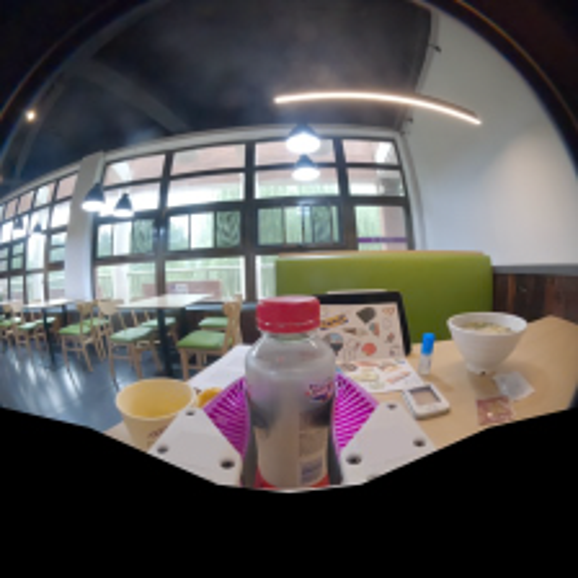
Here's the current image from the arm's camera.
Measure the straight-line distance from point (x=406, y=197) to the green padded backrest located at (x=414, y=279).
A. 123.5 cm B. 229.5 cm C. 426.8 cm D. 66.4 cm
B
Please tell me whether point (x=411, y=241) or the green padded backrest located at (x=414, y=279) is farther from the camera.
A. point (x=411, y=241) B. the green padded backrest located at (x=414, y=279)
A
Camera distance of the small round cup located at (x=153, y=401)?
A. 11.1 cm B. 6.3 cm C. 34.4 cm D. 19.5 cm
D
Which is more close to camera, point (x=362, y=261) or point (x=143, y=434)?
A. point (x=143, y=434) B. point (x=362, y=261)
A
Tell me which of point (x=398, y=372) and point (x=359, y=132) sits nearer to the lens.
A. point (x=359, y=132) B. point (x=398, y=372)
B
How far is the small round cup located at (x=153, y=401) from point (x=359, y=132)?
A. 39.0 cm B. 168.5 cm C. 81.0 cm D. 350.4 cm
D
